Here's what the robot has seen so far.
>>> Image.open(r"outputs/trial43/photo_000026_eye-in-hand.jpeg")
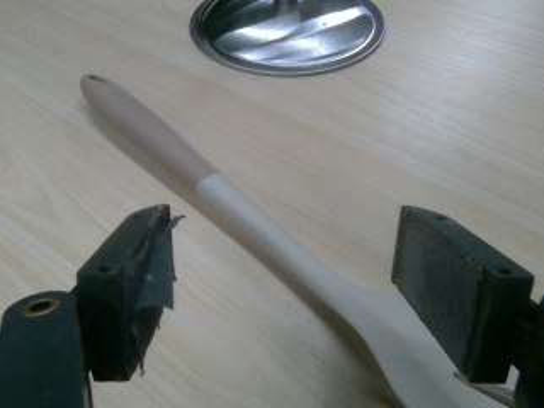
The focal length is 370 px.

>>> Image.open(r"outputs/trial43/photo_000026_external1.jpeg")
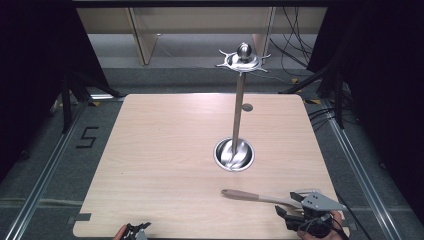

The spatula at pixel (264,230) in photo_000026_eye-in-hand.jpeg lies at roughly 166 mm from the camera.
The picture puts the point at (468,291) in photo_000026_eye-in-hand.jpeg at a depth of 74 mm.
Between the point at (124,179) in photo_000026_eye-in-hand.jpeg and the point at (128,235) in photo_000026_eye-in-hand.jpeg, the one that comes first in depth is the point at (128,235) in photo_000026_eye-in-hand.jpeg.
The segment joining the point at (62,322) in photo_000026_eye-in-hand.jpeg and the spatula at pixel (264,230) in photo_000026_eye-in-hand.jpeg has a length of 113 mm.
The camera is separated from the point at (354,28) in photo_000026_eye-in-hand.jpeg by 274 mm.
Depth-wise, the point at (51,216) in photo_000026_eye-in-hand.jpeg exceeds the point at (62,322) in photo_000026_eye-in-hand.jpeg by 117 mm.
